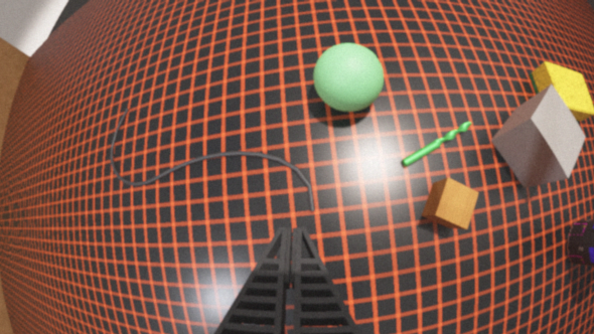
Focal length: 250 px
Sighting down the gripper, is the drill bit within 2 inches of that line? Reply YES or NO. NO
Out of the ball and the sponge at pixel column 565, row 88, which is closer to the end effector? the ball
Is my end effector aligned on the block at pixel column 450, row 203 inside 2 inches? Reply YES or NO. NO
